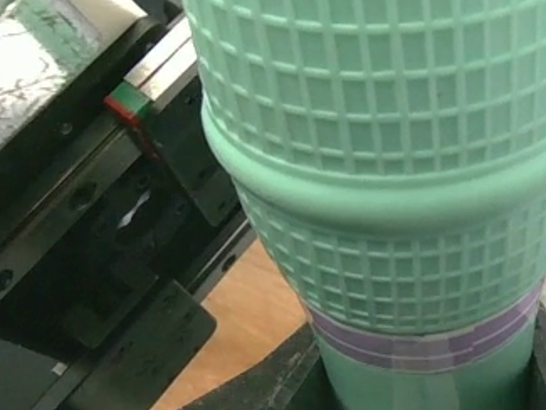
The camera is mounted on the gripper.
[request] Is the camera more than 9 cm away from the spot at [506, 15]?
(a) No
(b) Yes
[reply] (a)
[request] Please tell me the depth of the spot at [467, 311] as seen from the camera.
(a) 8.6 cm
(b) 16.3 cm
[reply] (a)
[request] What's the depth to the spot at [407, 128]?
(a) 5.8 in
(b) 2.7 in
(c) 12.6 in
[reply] (b)
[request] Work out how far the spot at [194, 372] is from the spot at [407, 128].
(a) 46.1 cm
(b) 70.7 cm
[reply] (a)
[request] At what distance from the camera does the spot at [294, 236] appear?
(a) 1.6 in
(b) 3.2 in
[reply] (b)
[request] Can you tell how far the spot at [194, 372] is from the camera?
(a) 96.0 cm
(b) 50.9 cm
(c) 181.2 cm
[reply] (b)
